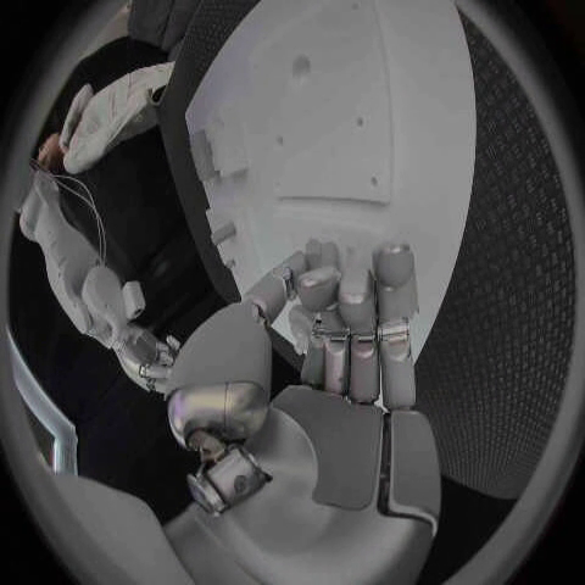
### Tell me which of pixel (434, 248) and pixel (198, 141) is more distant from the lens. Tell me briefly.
Pixel (198, 141).

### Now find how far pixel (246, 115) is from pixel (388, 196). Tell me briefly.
I get 0.151 m.

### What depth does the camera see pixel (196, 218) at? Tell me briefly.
0.427 m.

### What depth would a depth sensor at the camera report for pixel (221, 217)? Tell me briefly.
0.262 m, roughly.

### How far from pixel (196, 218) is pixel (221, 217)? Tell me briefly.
Roughly 0.245 m.

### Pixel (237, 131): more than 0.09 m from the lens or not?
yep

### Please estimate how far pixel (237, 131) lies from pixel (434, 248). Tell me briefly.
That's roughly 0.205 m.

